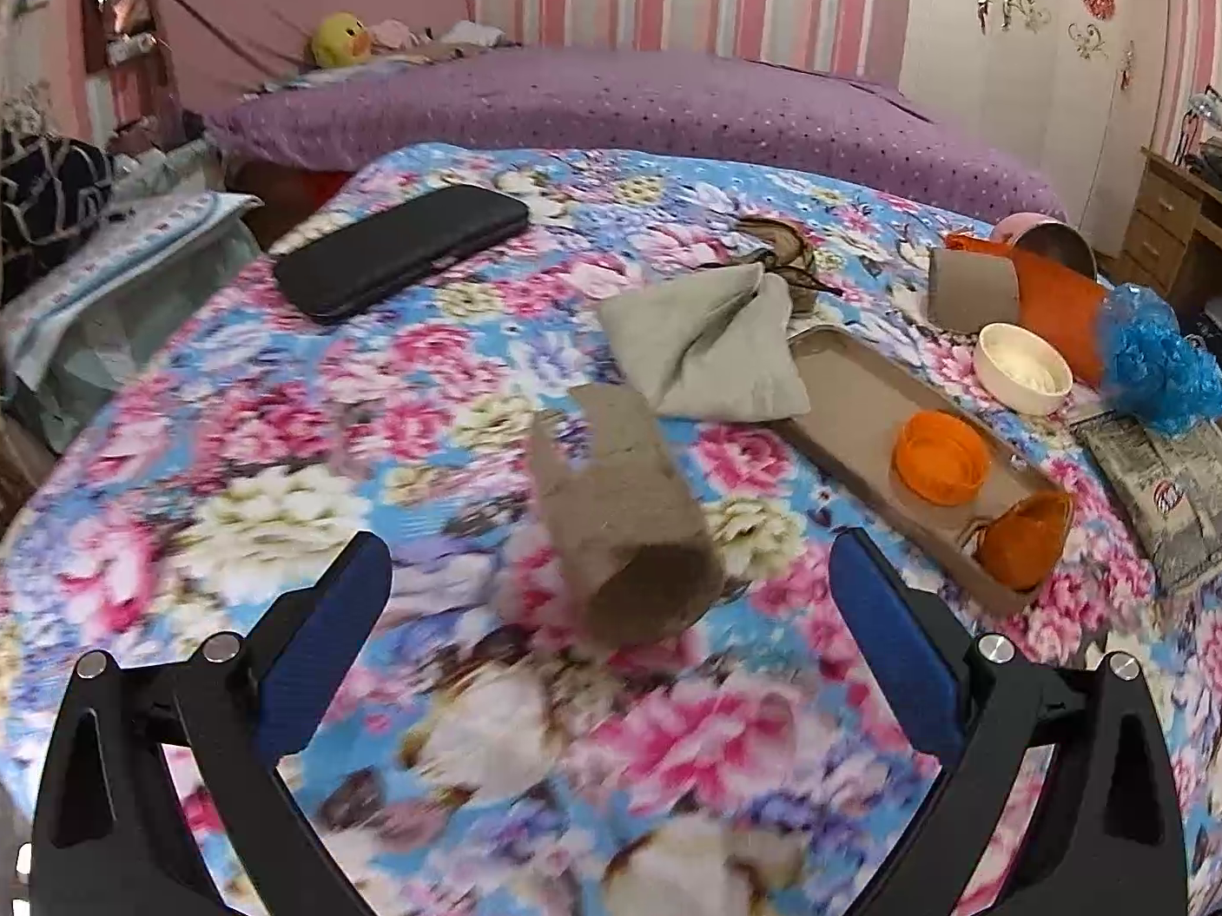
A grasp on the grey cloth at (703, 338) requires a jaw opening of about 6.9 centimetres.
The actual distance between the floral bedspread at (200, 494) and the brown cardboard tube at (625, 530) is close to 15.6 centimetres.
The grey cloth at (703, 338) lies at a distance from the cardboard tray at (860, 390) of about 7.4 centimetres.
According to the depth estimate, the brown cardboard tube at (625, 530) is 10.3 centimetres from the camera.
